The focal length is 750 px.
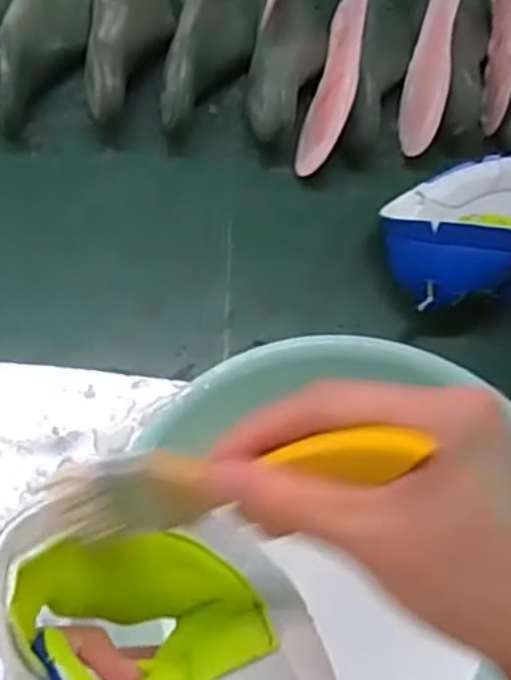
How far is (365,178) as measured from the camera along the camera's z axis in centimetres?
74.4

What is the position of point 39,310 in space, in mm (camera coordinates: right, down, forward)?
(-194, -26, 663)

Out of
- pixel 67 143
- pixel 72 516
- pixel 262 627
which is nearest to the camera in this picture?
pixel 72 516

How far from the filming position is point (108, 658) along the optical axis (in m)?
0.312

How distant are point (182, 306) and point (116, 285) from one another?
2.55 inches

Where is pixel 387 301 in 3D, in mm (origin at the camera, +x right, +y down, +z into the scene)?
(120, -34, 700)

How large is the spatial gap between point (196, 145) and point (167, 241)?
0.104 m

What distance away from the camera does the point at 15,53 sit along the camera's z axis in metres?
0.686

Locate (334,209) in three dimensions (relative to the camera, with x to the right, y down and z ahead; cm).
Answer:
(7.3, -12.2, 72.4)

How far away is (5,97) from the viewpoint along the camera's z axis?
2.270ft

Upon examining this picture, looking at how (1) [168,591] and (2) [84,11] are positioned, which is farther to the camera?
(2) [84,11]

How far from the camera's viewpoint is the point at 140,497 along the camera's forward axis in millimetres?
294

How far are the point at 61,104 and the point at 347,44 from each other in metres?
0.282

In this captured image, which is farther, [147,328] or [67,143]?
[67,143]

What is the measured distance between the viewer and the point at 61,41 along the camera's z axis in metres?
0.710

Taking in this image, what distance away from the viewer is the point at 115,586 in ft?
1.057

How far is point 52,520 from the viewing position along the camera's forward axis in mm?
288

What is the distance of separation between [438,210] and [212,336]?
0.252 metres

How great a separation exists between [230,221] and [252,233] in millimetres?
23

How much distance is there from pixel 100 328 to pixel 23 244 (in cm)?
10.9

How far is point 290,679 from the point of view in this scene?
1.000 ft

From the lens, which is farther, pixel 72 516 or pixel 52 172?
pixel 52 172

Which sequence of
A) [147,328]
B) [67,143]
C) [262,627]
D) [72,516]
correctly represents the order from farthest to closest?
[67,143] > [147,328] > [262,627] > [72,516]
